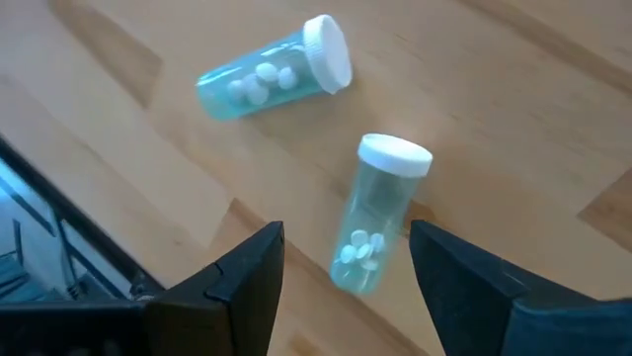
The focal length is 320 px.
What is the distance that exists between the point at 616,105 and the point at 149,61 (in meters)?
0.203

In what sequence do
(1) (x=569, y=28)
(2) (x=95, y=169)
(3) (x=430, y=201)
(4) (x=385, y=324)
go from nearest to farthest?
(1) (x=569, y=28), (3) (x=430, y=201), (4) (x=385, y=324), (2) (x=95, y=169)

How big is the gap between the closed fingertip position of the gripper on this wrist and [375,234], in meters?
0.023

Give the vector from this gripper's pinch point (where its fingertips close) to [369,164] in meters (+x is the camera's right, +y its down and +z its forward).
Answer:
(0.007, -0.024, 0.010)

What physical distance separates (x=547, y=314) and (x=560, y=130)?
0.269 ft

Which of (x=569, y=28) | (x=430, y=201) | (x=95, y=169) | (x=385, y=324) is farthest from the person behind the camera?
(x=95, y=169)

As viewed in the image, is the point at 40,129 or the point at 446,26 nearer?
the point at 446,26

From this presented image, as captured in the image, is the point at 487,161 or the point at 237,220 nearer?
the point at 487,161

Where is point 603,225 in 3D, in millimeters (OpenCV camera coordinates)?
(98, 17, 111)

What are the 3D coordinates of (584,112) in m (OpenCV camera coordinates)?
(0.086, -0.022, 0.105)

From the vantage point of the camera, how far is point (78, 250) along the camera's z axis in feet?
0.756

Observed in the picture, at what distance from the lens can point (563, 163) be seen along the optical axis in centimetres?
11.1

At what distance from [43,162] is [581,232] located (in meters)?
0.320

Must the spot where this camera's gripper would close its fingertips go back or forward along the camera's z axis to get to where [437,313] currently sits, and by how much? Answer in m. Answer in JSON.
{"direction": "back", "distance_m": 0.021}

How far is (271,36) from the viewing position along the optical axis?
0.140m

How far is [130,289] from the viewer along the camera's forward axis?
21.6cm

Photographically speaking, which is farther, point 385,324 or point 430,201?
point 385,324

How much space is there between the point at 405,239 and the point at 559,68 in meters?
0.083

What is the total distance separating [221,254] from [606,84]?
0.609 ft

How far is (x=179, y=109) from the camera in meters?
0.170

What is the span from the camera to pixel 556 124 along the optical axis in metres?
0.109

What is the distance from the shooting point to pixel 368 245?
5.11 inches

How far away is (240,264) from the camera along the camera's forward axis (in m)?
0.072

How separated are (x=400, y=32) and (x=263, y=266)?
0.322 feet

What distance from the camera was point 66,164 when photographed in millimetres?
221

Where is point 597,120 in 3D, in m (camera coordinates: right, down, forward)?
(0.090, -0.019, 0.104)

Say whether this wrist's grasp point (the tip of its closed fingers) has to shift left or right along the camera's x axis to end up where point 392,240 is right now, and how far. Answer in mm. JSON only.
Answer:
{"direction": "right", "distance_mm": 19}
